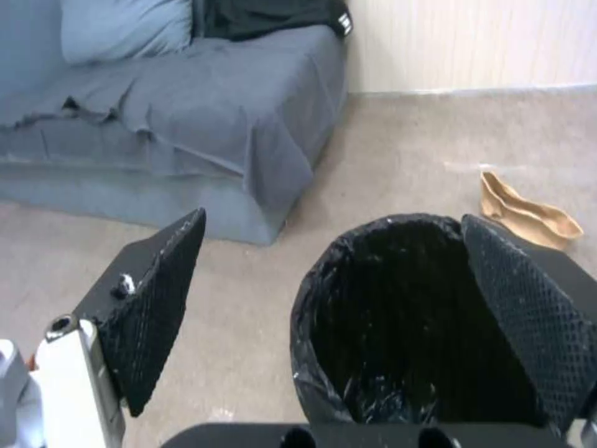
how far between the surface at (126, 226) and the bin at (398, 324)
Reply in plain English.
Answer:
Looks like 0.923 m.
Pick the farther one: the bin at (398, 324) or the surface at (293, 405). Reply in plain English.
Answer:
The surface at (293, 405), it's more distant.
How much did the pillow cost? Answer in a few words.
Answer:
Can't tell from the photo.
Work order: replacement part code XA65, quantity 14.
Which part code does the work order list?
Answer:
The work order lists part code XA65.
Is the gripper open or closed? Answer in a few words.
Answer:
It is open.
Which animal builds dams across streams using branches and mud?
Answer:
The beaver builds dams across streams.
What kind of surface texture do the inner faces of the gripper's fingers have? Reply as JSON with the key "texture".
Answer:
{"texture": "fine bumpy grid"}
